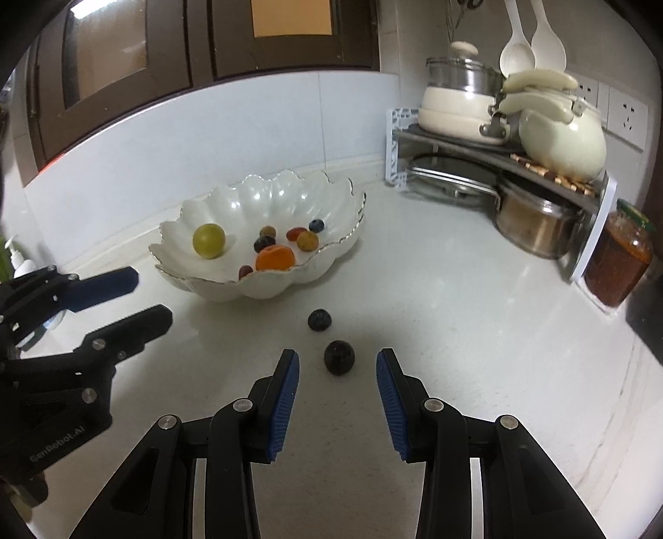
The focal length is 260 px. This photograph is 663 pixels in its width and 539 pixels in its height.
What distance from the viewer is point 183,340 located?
0.245 meters

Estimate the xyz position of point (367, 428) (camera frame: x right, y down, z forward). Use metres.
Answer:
(0.027, 0.119, 0.169)

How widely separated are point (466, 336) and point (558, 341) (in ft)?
0.403

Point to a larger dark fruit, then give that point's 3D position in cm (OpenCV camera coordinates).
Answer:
[339, 357], at (0.6, 7.0, 20.0)

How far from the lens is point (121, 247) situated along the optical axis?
35.9 centimetres

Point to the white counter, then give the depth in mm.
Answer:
(460, 316), 247 mm

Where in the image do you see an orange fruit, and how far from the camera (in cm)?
(274, 257), 27.7 cm

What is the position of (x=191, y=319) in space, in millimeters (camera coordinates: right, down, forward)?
(-163, 55, 269)

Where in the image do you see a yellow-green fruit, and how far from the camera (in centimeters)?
(209, 240), 32.4 centimeters

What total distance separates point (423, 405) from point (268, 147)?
1.512 ft

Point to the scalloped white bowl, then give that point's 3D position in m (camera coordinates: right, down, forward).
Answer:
[266, 283], at (-0.057, 0.012, 0.224)

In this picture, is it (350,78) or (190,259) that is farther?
(350,78)

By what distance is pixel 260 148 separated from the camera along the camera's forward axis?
0.416 metres

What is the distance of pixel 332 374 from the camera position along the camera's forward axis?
209 mm

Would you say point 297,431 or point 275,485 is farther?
point 297,431

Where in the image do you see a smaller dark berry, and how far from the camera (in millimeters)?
[319, 320], 245 millimeters

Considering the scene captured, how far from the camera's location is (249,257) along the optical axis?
13.44 inches

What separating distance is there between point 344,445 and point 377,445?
0.080 ft

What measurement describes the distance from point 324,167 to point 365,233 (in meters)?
0.200

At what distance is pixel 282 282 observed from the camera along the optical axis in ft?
0.777

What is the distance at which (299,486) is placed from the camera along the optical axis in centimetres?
13.5

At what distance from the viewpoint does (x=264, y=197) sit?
16.70 inches

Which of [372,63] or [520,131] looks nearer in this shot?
[520,131]
